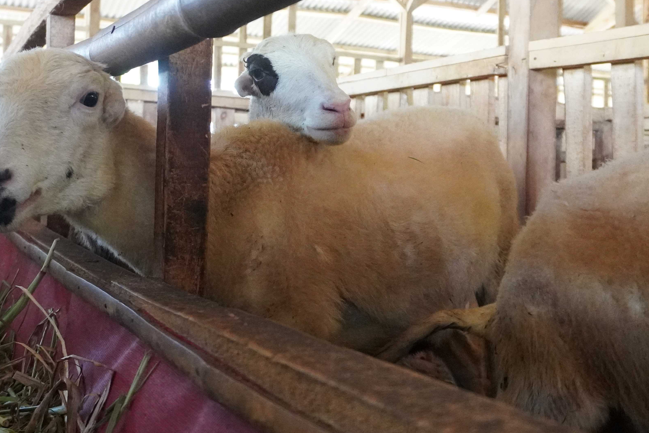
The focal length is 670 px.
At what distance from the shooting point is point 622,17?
9627 mm

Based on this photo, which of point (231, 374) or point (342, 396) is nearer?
point (342, 396)

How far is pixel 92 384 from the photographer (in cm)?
168

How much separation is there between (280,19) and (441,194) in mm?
17356

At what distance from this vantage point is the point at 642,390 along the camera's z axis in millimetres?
1697

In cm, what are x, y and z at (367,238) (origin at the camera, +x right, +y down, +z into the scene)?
(19, 9, 298)

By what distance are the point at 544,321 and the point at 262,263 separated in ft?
3.81

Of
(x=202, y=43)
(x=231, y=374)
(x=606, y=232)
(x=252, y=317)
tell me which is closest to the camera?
(x=231, y=374)

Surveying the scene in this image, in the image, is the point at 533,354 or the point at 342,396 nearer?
the point at 342,396

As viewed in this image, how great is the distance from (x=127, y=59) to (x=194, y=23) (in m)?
0.80

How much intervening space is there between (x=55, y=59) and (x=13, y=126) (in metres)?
0.37

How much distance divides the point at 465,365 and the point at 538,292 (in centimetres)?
60

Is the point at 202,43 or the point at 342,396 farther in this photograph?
the point at 202,43

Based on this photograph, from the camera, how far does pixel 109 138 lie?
2.81 m

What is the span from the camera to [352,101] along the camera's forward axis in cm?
443

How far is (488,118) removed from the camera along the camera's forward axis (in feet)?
14.4

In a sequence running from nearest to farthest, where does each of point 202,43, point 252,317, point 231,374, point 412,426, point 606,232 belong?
point 412,426 → point 231,374 → point 252,317 → point 606,232 → point 202,43

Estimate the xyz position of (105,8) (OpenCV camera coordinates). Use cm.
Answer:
(-637, -606, 1898)

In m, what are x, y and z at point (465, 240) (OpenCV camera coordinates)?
(0.71, 0.12, 3.46)

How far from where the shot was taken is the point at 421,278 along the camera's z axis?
10.4ft

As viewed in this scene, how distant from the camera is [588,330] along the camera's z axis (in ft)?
5.82

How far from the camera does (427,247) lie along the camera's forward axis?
3.21 meters

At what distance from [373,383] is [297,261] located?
1.72 metres
